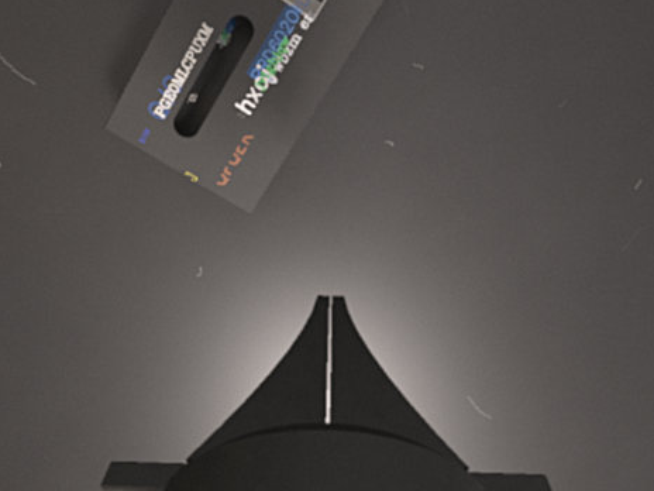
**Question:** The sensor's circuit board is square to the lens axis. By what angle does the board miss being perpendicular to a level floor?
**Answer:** 72°

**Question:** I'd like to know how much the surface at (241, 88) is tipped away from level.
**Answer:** 0°

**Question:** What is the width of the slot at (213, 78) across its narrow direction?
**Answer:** 0.4 in

